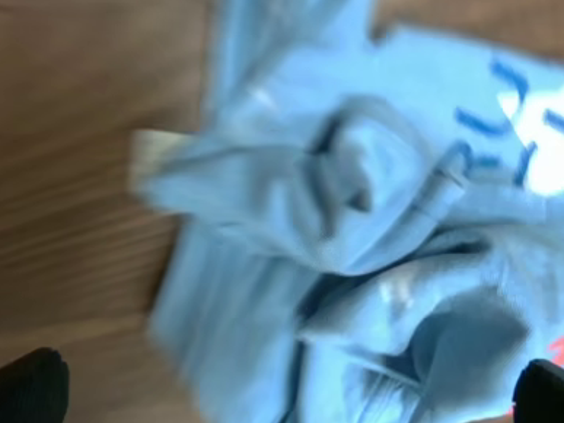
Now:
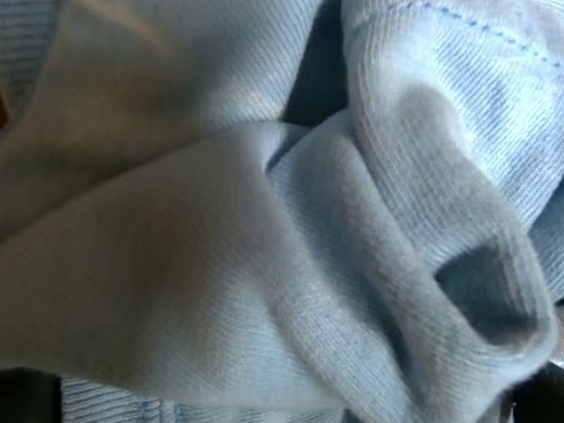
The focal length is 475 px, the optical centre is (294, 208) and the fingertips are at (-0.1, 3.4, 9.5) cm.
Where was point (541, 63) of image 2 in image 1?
[410, 155]
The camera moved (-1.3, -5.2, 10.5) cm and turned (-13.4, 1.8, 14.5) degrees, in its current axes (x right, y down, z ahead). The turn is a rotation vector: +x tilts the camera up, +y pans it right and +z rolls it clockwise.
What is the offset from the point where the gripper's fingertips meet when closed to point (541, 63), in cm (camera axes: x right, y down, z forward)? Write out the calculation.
Same point in image 1: (410, 155)
Lens distortion: small
Corrected for the turn = (410, 155) rotated by (13.4, -1.8, -14.5) degrees = (369, 11)
Parallax in x = 369 - 541 = -172 px
Pixels from centre = 369 - 294 = 75 px
Depth = (focal length · move right - pixels from centre · move ahead) / parallax = (475 · (-1.3) - 75 · 10.5) / (-172) = (-617.5 - 787.5) / (-172) = -1405 / (-172) = 8.2 cm
Right of the camera = (x - centre x) · depth / focal length = (541 - 294) · 8.2 / 475 = 4.3 cm
Down from the camera = (y - centre y) · depth / focal length = (63 - 208) · 8.2 / 475 = -2.5 cm
From the fingertips = (right, down, depth) - fingertips = (4.3, -2.5, 8.2) - (-0.1, 3.4, 9.5) = (4.4, -5.9, -1.3) cm
If I closed now, would that point be between the fingertips? no
